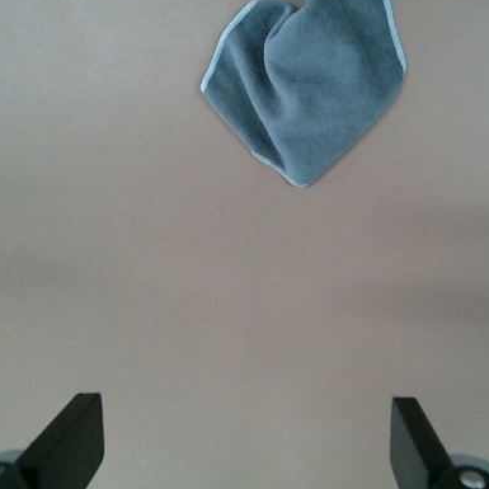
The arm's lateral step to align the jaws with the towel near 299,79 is 29 millimeters right.
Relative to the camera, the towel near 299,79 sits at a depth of 490 millimeters.
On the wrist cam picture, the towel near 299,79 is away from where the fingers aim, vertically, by 169 millimeters up.
